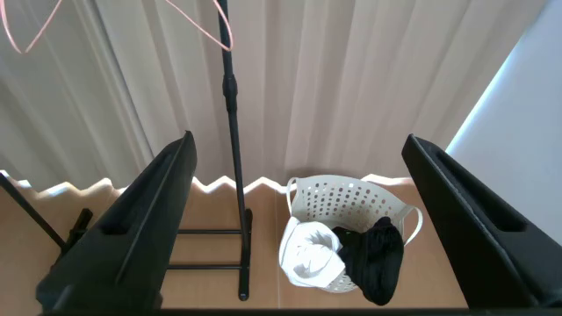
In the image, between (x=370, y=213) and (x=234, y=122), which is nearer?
(x=234, y=122)

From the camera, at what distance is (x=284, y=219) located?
4.547ft

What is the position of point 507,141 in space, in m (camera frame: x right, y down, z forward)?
(0.867, -0.070, 1.066)

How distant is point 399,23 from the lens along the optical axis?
93.2cm

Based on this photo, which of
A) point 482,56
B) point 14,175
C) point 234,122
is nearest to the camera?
point 234,122

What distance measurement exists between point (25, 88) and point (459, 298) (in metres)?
1.90

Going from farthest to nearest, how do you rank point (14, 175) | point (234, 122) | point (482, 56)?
point (14, 175), point (482, 56), point (234, 122)

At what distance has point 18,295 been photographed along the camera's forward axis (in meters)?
1.08

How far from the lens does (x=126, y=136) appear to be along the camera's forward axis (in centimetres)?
124.0

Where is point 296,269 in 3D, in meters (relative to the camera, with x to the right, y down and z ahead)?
(0.051, 0.347, 0.899)

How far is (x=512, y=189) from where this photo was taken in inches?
41.24

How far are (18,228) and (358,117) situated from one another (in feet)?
5.32

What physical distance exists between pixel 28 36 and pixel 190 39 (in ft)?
1.70

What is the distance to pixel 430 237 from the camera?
1354 mm

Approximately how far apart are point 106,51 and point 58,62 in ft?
0.65

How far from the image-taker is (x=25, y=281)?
111.9 cm

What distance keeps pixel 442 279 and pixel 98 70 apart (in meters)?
1.61

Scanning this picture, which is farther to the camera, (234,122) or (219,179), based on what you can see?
(219,179)

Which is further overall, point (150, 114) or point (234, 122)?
point (150, 114)

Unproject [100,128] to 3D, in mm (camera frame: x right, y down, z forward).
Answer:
(-761, -134, 1186)

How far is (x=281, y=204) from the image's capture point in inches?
57.06

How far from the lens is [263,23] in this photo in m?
0.95

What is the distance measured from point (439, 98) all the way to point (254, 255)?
40.79 inches
